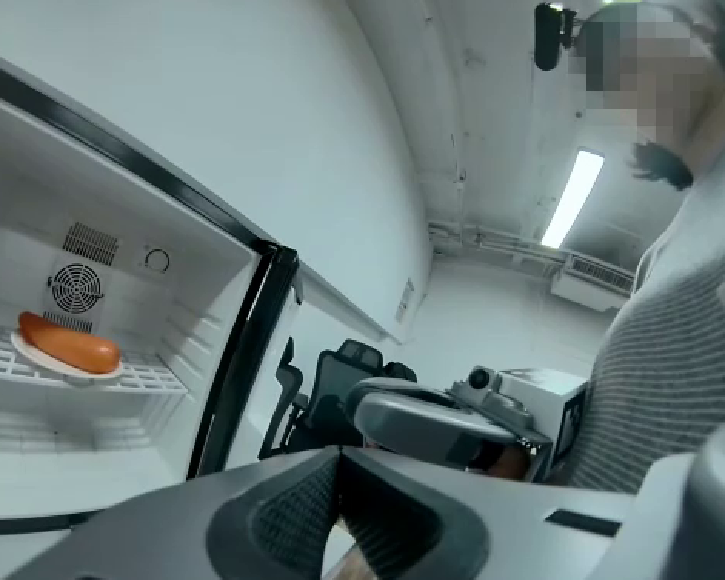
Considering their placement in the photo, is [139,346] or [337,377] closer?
[139,346]

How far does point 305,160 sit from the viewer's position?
1.11 m

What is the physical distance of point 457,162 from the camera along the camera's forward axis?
7.107ft

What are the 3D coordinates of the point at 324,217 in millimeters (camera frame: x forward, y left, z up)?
(1325, 215, 421)

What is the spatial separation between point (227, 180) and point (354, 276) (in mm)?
1132

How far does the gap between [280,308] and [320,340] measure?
4.592 ft

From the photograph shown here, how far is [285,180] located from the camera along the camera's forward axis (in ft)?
3.38

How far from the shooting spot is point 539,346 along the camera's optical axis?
3.00 metres

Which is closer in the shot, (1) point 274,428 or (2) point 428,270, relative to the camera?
(1) point 274,428

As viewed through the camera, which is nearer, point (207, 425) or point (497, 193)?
point (207, 425)

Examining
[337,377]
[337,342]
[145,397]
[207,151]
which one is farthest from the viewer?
[337,342]

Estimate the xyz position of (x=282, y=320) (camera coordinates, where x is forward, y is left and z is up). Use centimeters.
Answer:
(35.4, 12.8, -4.7)

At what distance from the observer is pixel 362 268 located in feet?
6.07

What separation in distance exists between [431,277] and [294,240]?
3.01 m

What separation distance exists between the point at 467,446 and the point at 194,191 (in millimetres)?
340

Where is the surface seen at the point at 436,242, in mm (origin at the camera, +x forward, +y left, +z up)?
(3615, -1146, 755)

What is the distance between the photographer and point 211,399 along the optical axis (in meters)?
0.28

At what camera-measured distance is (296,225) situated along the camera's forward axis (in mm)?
1153

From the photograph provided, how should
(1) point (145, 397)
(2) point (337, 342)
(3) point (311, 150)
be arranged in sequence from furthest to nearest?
(2) point (337, 342), (3) point (311, 150), (1) point (145, 397)

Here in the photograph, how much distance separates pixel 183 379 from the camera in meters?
0.29

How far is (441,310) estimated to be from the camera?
3562 mm

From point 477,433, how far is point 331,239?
4.611 feet

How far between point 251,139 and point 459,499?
3.723 ft
